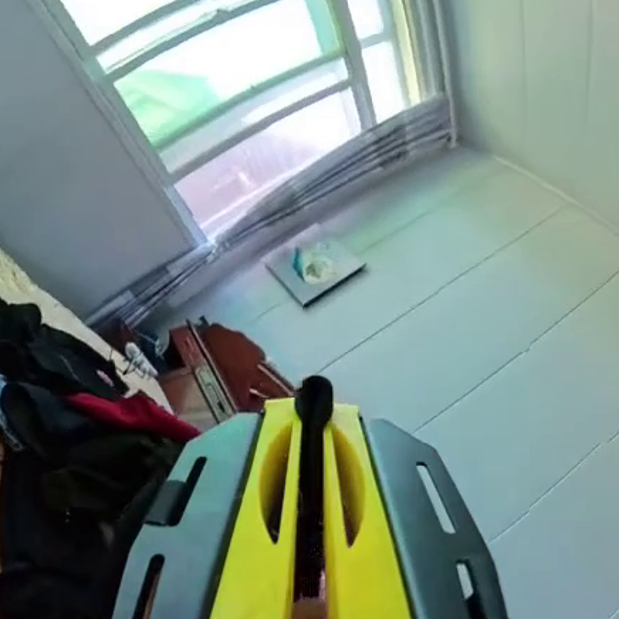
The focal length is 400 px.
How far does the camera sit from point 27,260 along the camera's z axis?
227.3cm

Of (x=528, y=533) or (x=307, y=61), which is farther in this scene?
(x=307, y=61)

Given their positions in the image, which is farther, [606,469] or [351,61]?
[351,61]

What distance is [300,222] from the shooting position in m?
3.279

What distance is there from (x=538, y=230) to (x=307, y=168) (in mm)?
1774

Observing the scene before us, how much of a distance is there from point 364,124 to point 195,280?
73.21 inches

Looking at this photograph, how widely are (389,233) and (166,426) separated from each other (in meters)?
2.350

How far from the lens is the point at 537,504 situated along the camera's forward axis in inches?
63.38

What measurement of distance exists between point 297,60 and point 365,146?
0.870 m

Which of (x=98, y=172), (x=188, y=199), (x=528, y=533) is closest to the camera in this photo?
(x=528, y=533)

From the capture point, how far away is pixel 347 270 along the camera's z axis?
2.842m

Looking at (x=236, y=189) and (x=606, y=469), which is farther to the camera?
(x=236, y=189)

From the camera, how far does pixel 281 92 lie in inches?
111.81

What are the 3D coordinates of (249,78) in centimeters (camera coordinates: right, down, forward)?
(-41.1, -165.0, 265.5)

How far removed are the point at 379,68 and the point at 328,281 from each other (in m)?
1.808

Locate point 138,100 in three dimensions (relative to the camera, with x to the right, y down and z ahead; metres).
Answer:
(-1.076, -1.410, 2.361)

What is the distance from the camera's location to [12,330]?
112.2cm

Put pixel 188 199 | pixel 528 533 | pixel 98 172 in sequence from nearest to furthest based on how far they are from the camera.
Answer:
pixel 528 533 < pixel 98 172 < pixel 188 199

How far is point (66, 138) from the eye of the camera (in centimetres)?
202.3

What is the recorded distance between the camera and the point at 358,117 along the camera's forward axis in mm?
3149

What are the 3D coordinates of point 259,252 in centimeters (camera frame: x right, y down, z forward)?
(-40.5, -47.5, 328.0)

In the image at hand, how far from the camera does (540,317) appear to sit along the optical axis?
222.8 centimetres

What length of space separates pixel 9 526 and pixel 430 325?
2.287 metres
